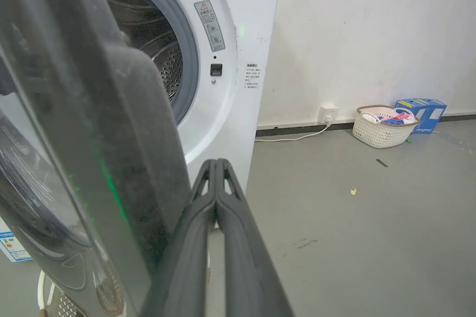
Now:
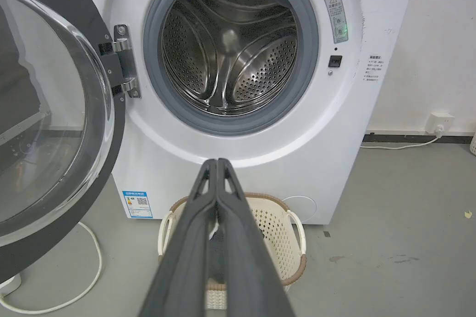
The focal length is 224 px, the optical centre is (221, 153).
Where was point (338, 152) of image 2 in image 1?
[234, 157]
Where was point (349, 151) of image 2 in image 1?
[244, 155]
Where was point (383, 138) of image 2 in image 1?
[285, 131]
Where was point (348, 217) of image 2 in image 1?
[258, 212]
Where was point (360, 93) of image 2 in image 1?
[244, 100]
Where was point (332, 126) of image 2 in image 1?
[223, 133]
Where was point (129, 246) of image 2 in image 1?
[15, 297]
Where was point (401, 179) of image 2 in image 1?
[300, 167]
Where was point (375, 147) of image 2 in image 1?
[279, 139]
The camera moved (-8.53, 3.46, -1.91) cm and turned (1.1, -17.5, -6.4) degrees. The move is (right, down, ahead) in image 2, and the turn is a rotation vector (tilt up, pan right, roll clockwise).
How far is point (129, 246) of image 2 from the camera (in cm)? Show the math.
Match in image 1: (15, 297)
Lens distortion: too large to triangulate
Depth ≈ 63.7 cm
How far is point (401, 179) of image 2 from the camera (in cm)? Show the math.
Match in image 1: (300, 167)
Lens distortion: too large to triangulate
Depth ≈ 85.8 cm
